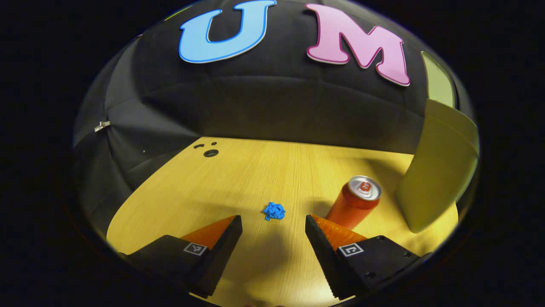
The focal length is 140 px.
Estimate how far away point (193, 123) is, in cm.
45.2
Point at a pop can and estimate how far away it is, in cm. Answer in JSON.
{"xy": [354, 202], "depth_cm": 15.2}
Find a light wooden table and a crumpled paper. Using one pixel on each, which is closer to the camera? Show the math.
Light wooden table: at (238, 179), depth ≈ 31.3 cm
Crumpled paper: at (274, 211), depth ≈ 22.4 cm
Depths: 22.4 < 31.3
Answer: crumpled paper
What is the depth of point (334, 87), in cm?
30.7
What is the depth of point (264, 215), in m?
0.226
